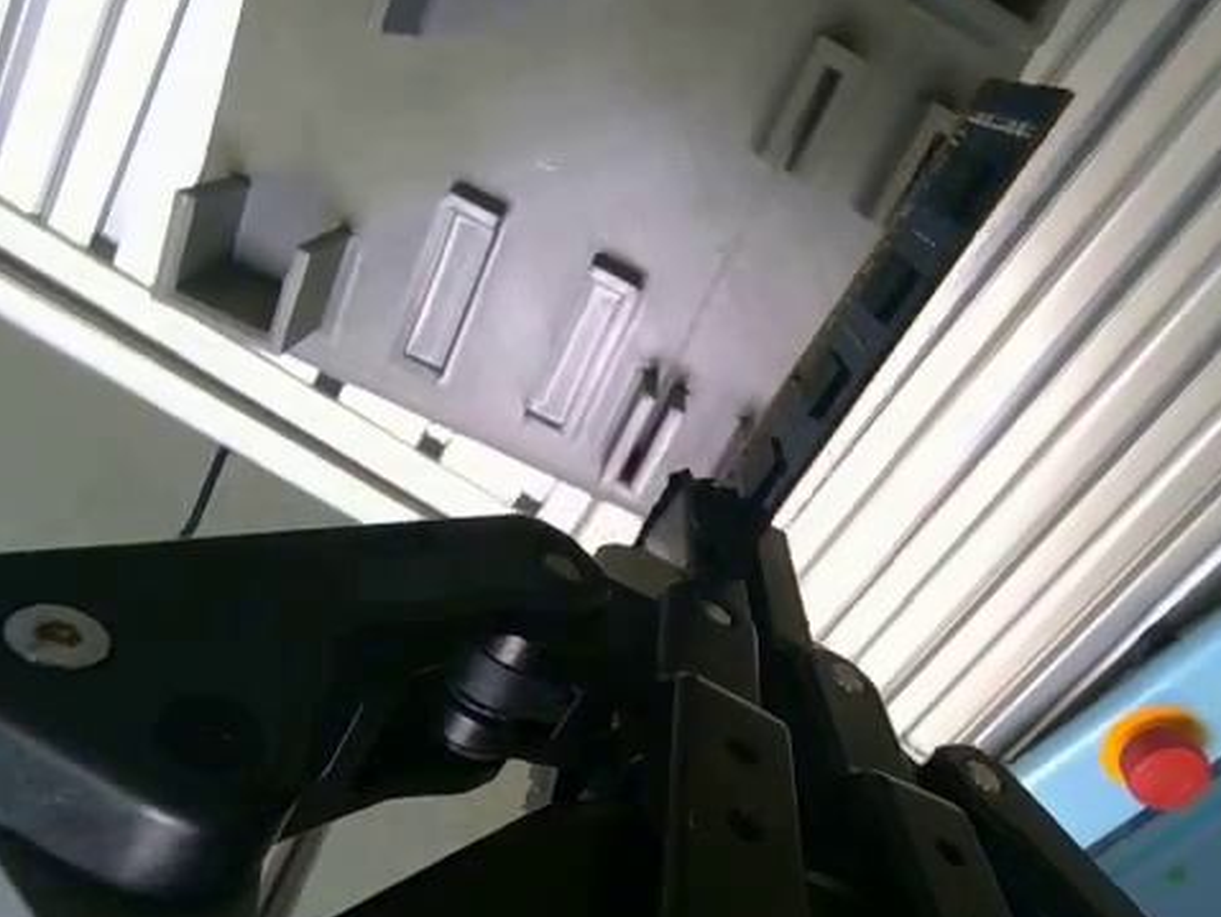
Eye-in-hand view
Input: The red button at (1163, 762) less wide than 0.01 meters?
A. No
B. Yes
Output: A.
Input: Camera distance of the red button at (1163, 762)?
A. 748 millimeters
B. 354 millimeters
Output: B.
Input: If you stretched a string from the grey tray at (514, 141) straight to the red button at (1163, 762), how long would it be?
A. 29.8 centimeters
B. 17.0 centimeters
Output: A.
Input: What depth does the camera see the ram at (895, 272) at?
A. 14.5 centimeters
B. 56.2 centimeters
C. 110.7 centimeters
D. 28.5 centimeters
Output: A.
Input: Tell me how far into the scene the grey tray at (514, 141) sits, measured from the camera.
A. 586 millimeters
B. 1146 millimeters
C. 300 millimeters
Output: C.
